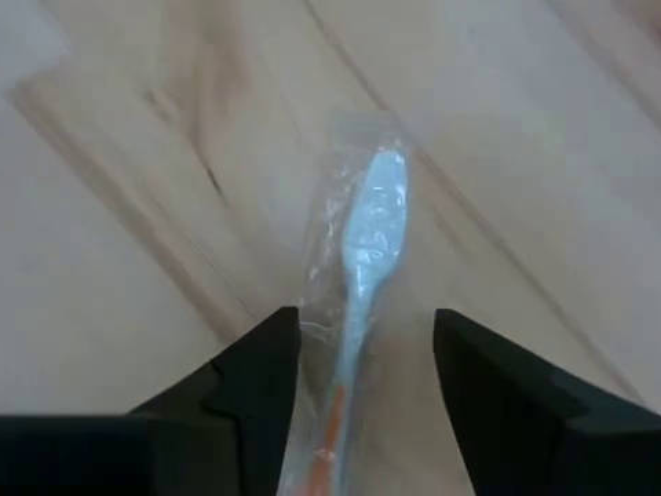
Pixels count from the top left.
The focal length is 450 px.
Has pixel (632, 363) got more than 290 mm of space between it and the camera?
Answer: no
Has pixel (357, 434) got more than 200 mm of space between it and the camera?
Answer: no
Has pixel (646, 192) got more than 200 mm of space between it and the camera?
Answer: no
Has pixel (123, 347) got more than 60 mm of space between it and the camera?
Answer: yes
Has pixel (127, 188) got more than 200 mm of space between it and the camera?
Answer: no
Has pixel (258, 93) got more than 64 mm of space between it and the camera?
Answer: yes
